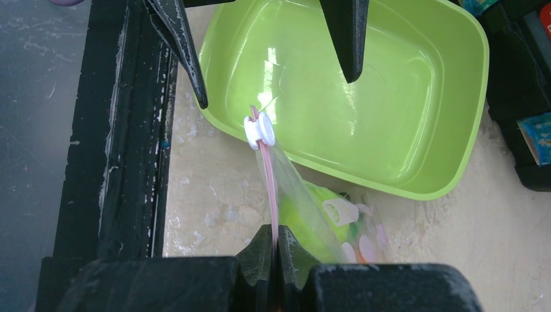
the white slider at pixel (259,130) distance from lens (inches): 4.8
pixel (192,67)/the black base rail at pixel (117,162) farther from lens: black base rail at pixel (117,162)
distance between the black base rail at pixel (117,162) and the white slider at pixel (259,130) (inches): 12.8
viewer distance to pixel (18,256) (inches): 13.4
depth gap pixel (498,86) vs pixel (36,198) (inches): 2.7
